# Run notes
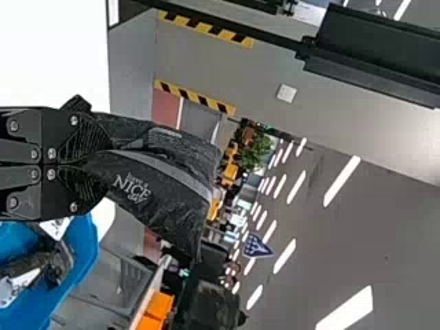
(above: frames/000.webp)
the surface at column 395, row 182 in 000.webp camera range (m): 3.29
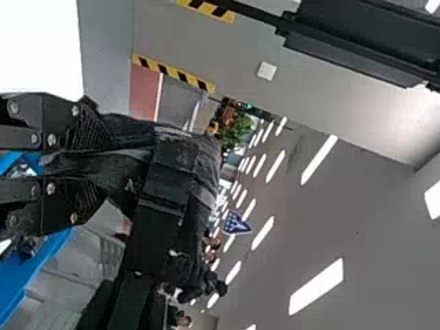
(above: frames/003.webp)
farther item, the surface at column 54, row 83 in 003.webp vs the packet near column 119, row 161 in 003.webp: surface at column 54, row 83 in 003.webp
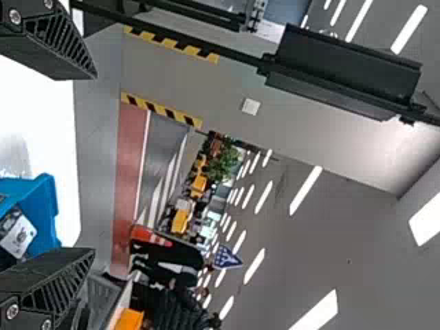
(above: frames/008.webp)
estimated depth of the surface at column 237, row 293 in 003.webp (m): 6.18
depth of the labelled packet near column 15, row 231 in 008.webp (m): 0.48
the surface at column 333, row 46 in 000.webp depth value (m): 1.44
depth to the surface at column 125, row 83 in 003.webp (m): 2.69
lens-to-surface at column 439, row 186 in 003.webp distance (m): 2.24
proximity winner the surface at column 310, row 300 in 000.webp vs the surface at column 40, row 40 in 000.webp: surface at column 40, row 40 in 000.webp
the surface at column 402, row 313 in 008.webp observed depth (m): 2.18
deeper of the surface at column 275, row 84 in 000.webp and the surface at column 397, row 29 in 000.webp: surface at column 275, row 84 in 000.webp
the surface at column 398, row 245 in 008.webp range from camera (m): 2.47
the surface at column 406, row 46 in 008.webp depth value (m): 3.54
